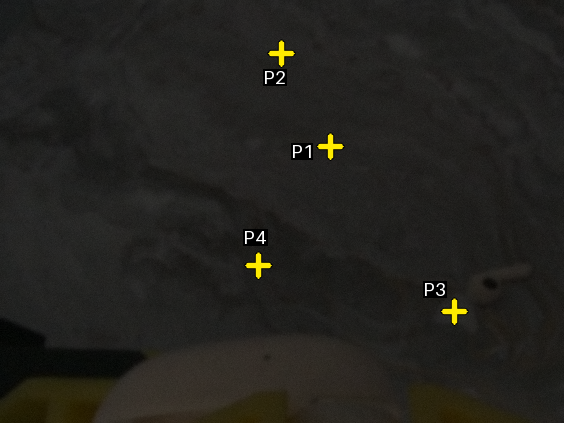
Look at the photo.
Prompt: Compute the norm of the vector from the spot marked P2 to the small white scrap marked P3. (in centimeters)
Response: 23.0 cm

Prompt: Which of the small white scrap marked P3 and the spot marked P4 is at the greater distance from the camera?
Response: the spot marked P4

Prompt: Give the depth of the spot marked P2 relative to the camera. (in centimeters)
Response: 43.9 cm

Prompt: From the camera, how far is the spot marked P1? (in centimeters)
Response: 37.8 cm

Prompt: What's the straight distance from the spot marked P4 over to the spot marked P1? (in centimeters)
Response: 8.3 cm

